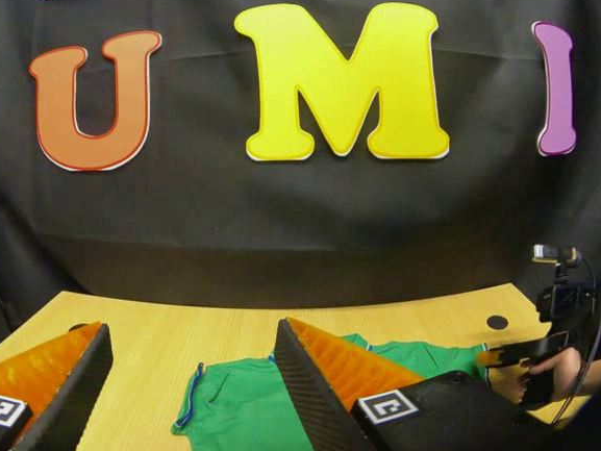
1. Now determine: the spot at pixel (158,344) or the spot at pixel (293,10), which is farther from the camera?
the spot at pixel (158,344)
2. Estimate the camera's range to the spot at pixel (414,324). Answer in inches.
around 23.0 in
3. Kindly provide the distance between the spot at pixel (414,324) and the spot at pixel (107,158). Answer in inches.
around 26.0 in
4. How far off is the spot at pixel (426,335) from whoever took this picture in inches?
around 21.5 in
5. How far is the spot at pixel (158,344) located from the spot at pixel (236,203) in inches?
around 12.2 in
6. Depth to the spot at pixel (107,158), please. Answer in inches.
around 19.8 in
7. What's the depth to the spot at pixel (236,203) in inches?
around 21.4 in
